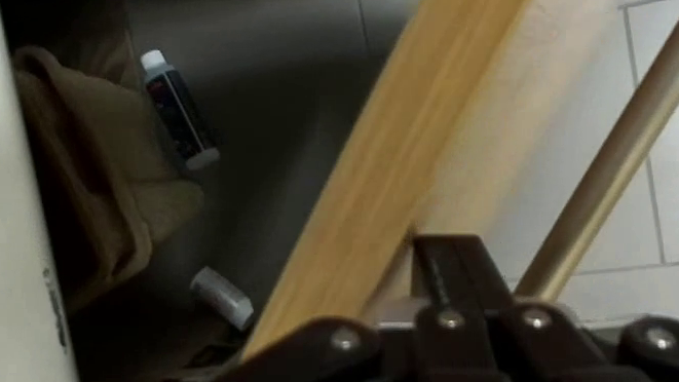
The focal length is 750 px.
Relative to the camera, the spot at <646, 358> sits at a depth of 11.8 centimeters.
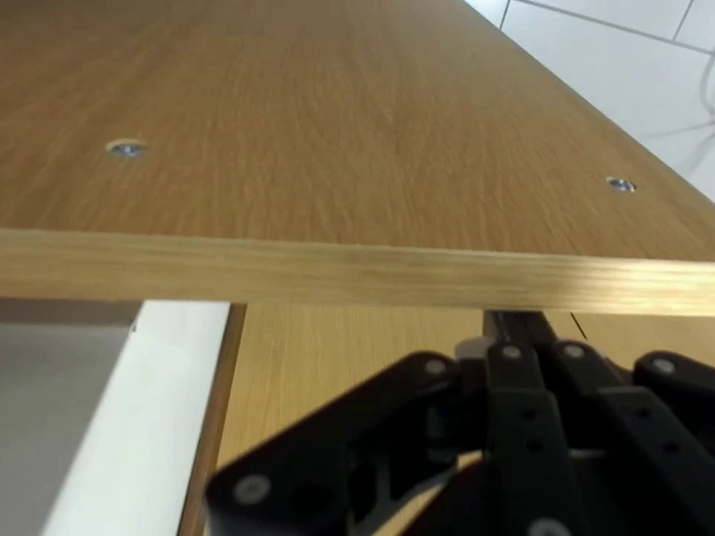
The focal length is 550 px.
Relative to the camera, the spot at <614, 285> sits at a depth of 14.4 centimeters.
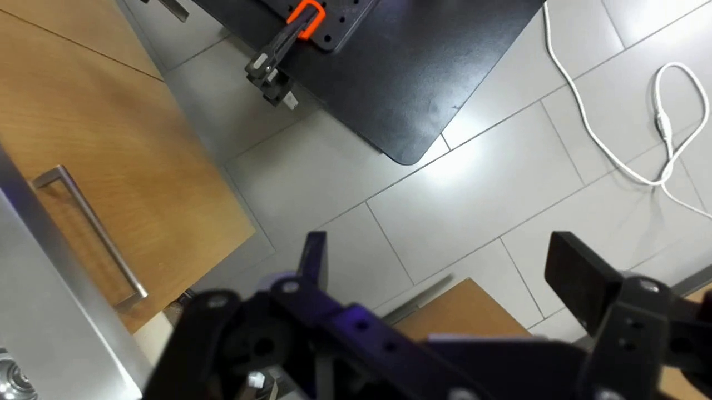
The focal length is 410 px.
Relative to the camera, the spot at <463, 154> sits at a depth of 118.3 centimeters.
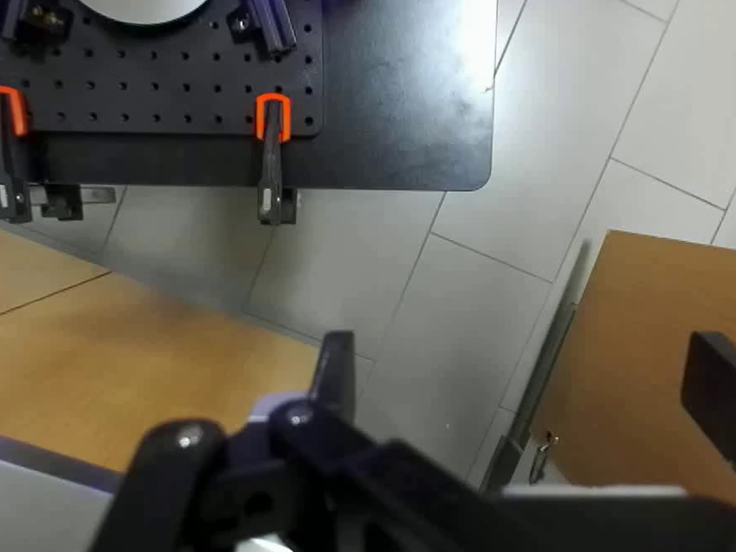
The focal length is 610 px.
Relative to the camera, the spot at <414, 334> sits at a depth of 129.6 centimeters.
